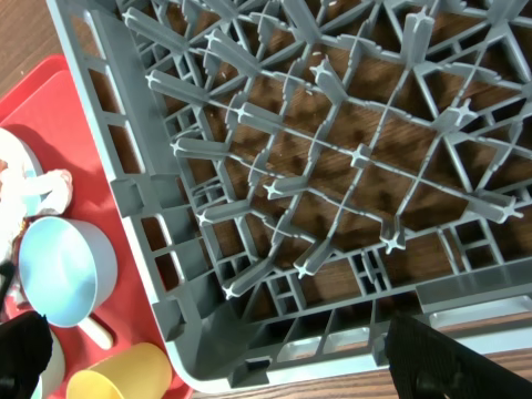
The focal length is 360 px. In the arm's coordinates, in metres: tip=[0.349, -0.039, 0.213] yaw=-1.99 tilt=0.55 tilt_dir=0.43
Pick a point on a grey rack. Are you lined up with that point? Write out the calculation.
Grey rack: at (329, 166)
Going straight down, the gripper lands at: (330, 225)
Error right in the image ≈ -0.001 m
Error up in the image ≈ 0.047 m
Image right, in the arm's axes = (cos(yaw), sin(yaw)) = (cos(-1.99), sin(-1.99)) = (-0.407, -0.913)
Image up, in the arm's axes = (-sin(yaw), cos(yaw)) = (0.913, -0.407)
Move = error right × image right + error up × image up = -0.001 × (-0.407, -0.913) + 0.047 × (0.913, -0.407) = (0.043, -0.018) m
Goal = tip + move = (0.349, -0.039) + (0.043, -0.018) = (0.392, -0.057) m
Length of the move = √(0.043² + (-0.018)²) = 0.047 m
Lined up (within 0.02 m)? 0.047 ≥ 0.02, so no
